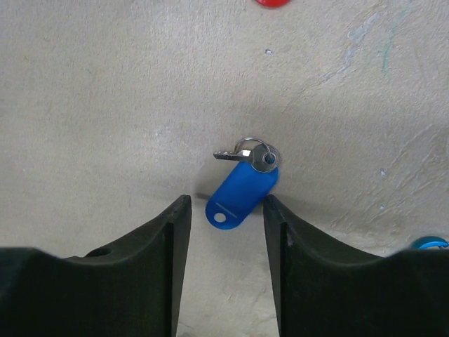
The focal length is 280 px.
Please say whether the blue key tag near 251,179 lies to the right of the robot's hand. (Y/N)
Y
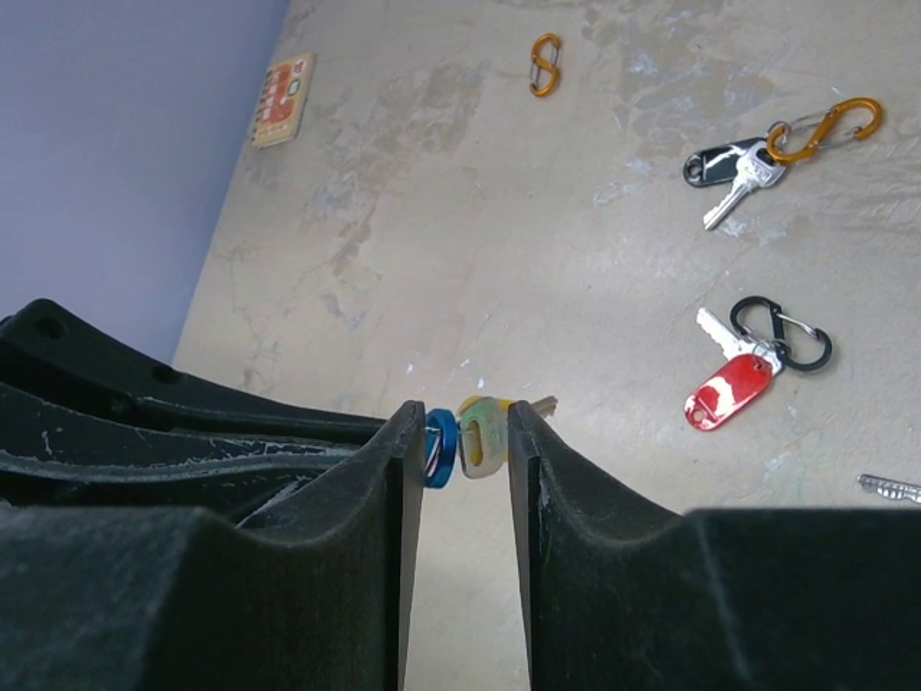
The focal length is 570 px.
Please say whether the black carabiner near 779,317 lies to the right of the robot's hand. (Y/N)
Y
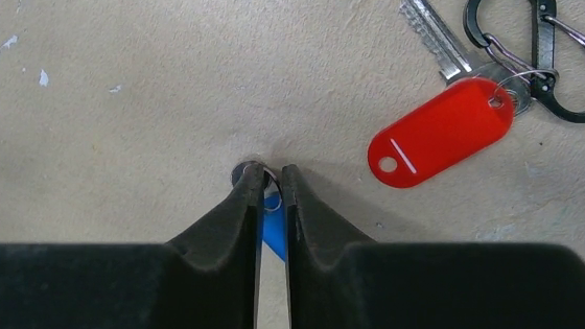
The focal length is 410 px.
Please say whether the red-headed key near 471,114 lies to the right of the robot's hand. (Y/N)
Y
